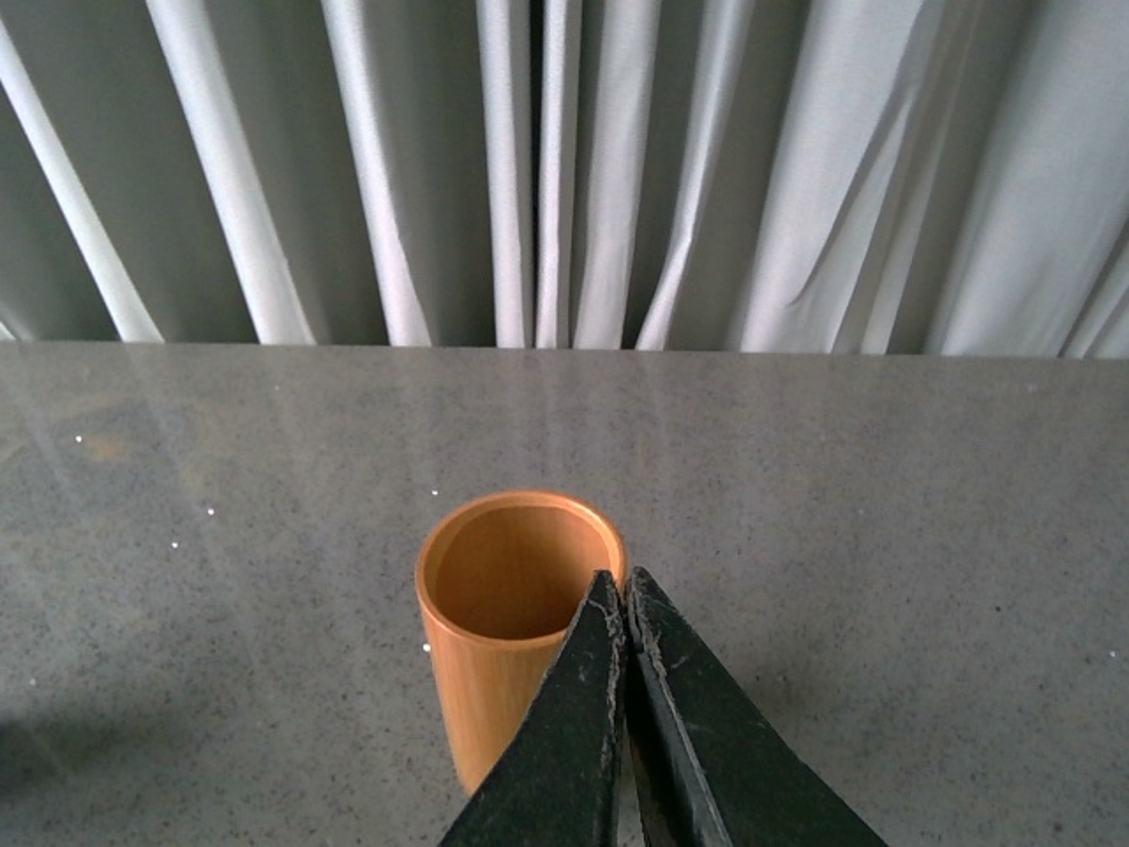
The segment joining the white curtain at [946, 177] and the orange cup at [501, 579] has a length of 49.7 cm.
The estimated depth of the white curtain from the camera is 56.1 cm.
